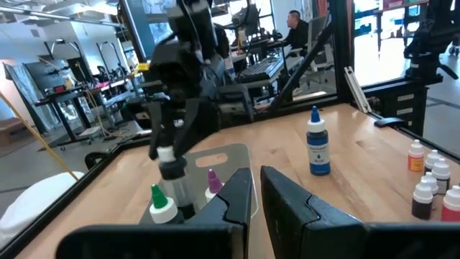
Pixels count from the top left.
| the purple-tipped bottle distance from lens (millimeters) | 257 |
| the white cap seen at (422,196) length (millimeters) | 26 |
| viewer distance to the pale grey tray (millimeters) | 405 |
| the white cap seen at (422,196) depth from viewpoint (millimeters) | 269 |
